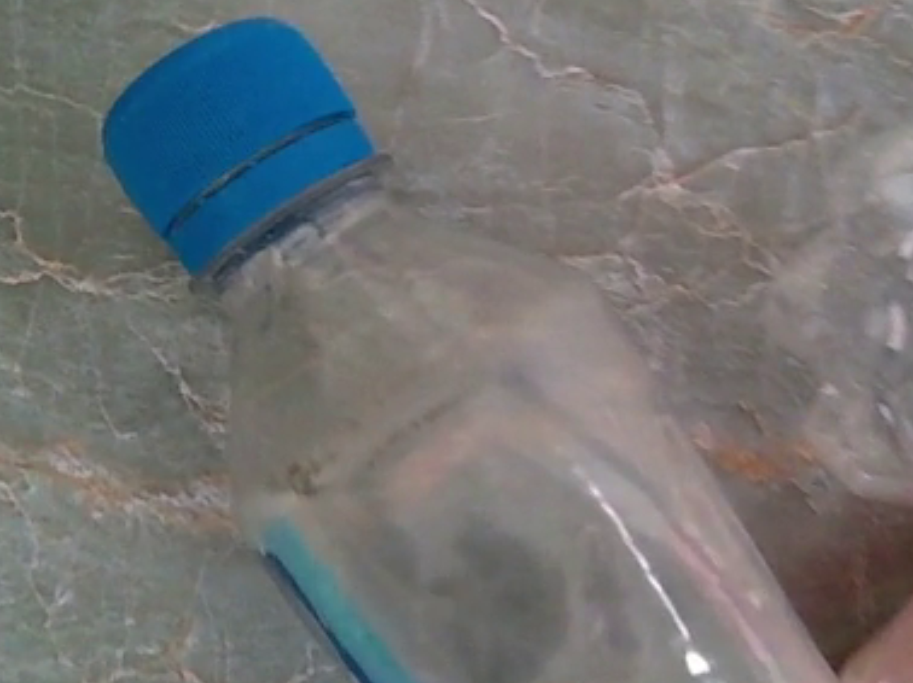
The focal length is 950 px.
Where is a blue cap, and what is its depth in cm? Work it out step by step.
Pixel: (235, 136)
Edges: (132, 202), (326, 67)
Size in the image = √((326 − 132)² + (202 − 67)²) = 236 px
True size ≈ 2.9 cm
Distance from the camera = focal length × true size ÷ size in the image = 950 × 2.9 ÷ 236 = 11.7 cm
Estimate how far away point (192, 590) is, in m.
0.149
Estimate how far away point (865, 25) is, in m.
0.185
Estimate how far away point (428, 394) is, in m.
0.112
